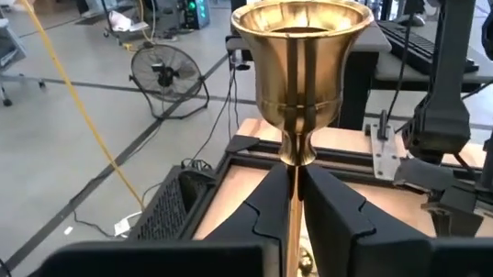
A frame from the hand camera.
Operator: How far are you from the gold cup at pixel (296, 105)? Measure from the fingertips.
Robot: approx. 34 millimeters
